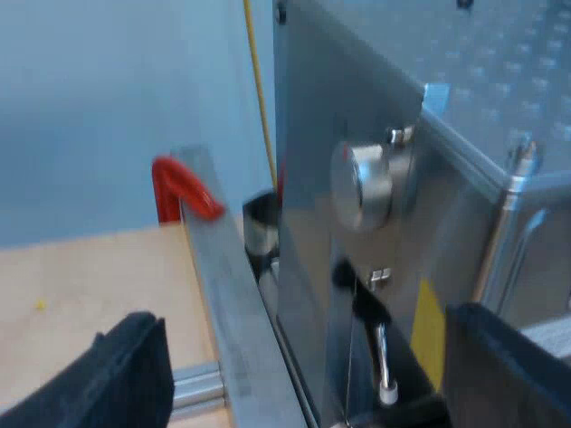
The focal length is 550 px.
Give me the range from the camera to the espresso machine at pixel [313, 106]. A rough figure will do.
32 cm

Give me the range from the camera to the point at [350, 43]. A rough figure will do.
25 cm

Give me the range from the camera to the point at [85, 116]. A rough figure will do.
100 cm

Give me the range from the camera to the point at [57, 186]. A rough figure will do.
105 cm

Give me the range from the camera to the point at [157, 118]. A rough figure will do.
105 cm

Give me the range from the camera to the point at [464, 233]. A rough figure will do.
19 cm

